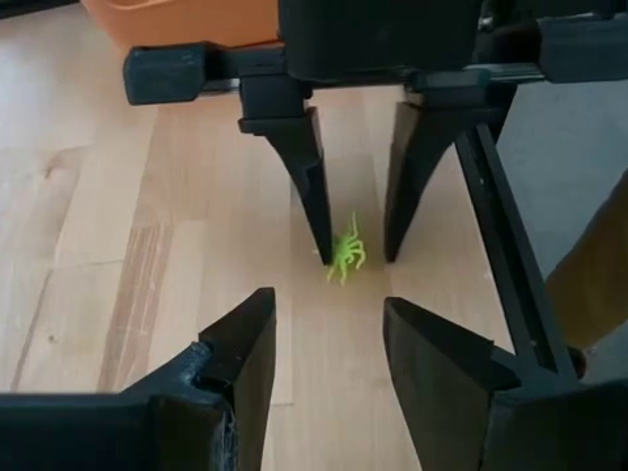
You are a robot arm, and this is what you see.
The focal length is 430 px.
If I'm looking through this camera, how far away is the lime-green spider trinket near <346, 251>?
~211 millimetres
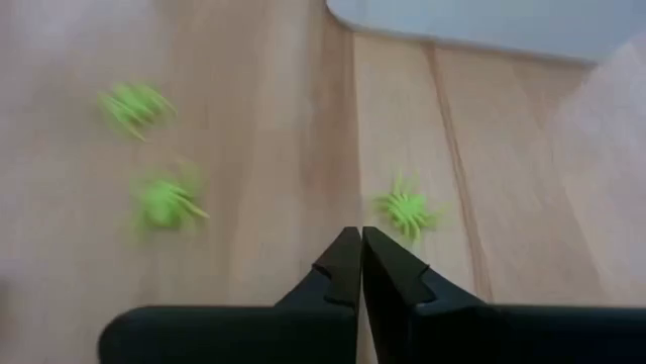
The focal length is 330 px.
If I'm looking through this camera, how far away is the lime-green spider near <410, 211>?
~132 millimetres
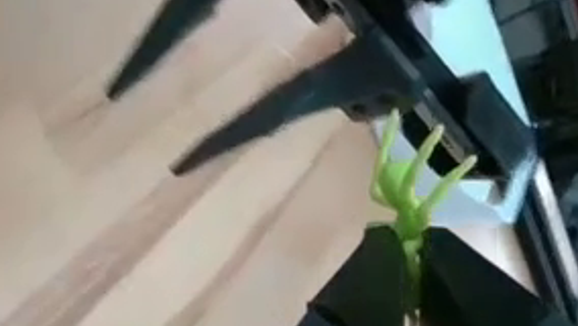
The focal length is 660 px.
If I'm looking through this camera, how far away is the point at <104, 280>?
~322 millimetres
